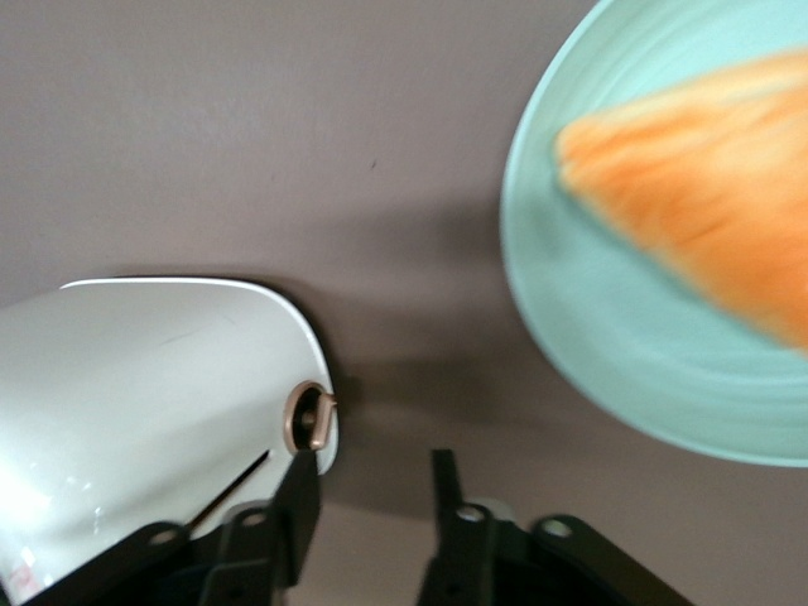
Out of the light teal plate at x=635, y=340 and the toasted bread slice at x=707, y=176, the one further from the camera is the light teal plate.
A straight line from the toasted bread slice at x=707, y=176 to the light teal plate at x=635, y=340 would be 8.3 centimetres long.
